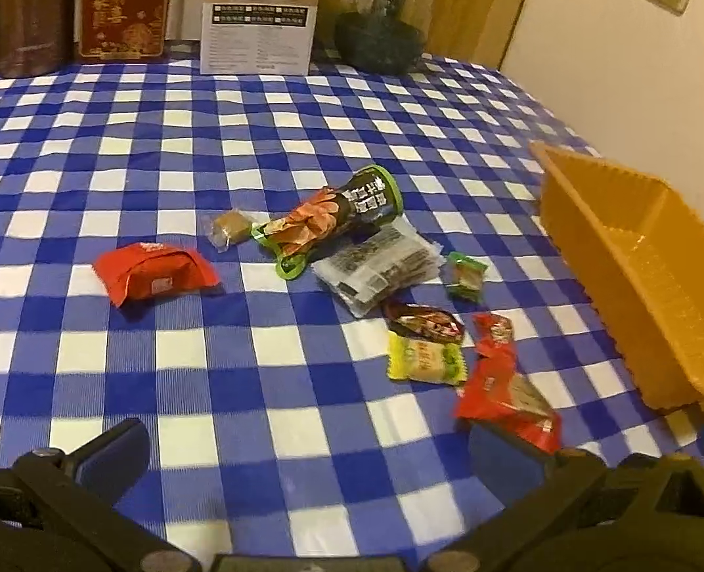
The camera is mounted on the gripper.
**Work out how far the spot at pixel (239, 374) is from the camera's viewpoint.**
The camera is 250 mm from the spot at pixel (239, 374).

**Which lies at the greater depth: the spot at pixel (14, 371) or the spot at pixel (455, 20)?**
The spot at pixel (455, 20), I'd say.

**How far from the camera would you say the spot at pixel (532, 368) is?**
Around 300 mm.

